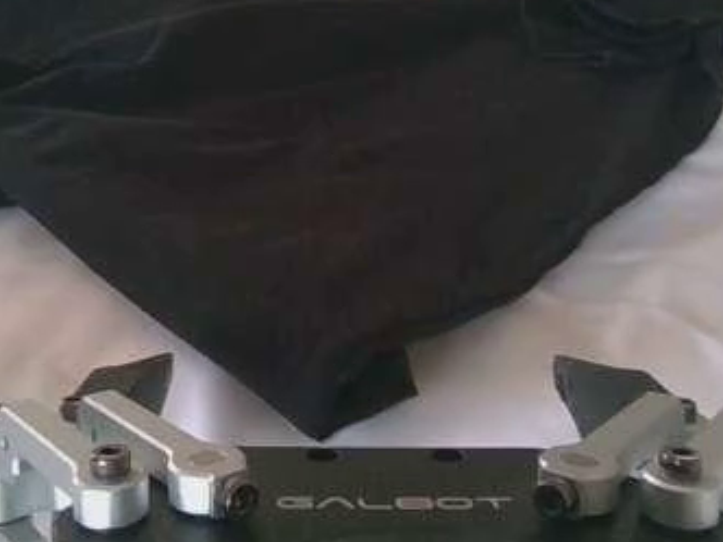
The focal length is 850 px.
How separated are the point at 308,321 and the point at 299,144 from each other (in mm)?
109

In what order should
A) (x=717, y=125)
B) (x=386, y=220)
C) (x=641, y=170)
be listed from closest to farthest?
(x=386, y=220) → (x=641, y=170) → (x=717, y=125)

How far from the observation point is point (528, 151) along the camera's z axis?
34.0 centimetres

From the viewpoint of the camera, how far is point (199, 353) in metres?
0.258

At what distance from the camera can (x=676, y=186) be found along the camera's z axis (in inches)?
13.25

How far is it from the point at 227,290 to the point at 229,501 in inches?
5.19

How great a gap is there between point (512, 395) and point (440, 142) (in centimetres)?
12.9

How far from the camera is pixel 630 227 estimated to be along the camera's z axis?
0.313m

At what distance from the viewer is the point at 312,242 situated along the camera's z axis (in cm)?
28.0

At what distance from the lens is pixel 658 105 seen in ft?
1.233

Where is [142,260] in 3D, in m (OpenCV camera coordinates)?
(-0.069, -0.003, 0.266)

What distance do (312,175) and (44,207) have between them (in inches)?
3.77

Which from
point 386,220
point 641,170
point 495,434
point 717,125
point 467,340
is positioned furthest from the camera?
point 717,125

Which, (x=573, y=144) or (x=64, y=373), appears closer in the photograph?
(x=64, y=373)

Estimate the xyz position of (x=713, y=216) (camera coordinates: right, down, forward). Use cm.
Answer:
(12.8, -2.0, 31.6)

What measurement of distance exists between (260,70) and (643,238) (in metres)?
0.169

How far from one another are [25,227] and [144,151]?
0.166 ft

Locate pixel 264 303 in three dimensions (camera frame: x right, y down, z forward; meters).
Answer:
(-0.029, 0.009, 0.252)

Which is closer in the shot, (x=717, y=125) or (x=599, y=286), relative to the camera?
(x=599, y=286)

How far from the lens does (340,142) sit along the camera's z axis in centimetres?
33.8

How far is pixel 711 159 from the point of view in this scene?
1.155 feet

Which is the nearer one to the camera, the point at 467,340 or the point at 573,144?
the point at 467,340

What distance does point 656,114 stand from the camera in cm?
36.9
